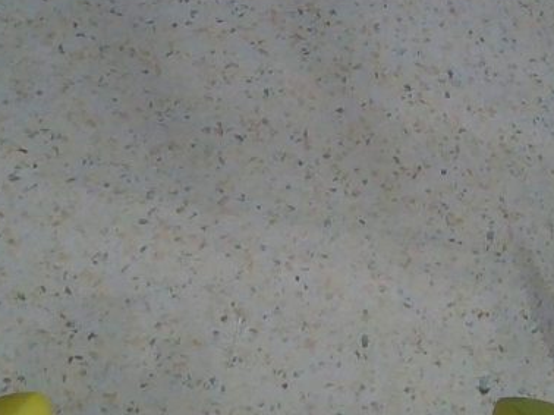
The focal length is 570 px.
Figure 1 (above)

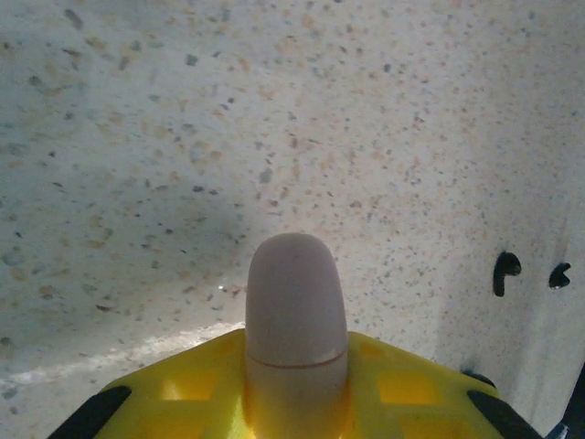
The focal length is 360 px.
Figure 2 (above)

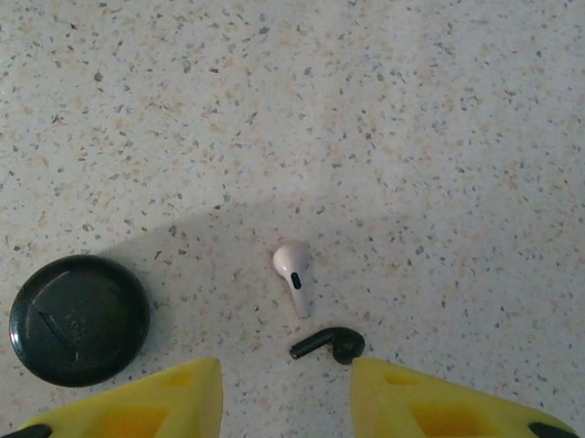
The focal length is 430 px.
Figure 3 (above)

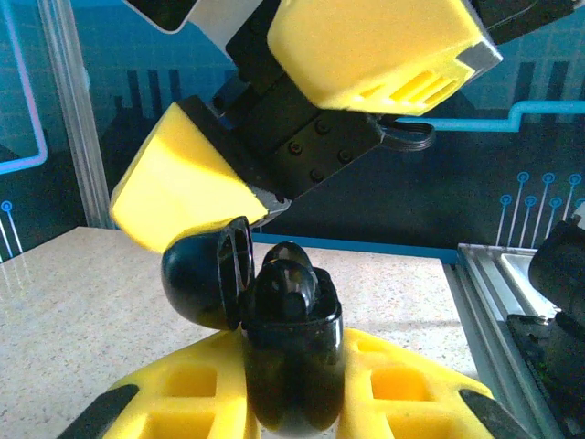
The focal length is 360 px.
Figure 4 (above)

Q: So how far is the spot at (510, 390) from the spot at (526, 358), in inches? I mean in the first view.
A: approx. 0.7 inches
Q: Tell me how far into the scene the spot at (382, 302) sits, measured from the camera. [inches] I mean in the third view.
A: approx. 7.9 inches
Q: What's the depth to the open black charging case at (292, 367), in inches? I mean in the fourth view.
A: approx. 2.4 inches
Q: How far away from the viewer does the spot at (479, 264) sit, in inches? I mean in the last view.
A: approx. 22.1 inches
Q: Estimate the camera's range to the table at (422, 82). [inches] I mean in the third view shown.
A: approx. 8.2 inches
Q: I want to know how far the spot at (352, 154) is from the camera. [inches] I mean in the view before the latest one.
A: approx. 7.9 inches
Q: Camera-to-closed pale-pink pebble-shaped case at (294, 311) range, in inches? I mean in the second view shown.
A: approx. 2.5 inches
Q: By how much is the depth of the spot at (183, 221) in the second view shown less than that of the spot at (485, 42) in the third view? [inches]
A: 4.6 inches
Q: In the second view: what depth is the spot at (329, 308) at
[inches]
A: approx. 2.7 inches
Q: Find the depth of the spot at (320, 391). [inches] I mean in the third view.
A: approx. 7.6 inches
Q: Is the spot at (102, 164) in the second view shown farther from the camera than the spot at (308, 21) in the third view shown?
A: no
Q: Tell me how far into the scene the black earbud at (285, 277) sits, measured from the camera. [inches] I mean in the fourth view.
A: approx. 2.6 inches
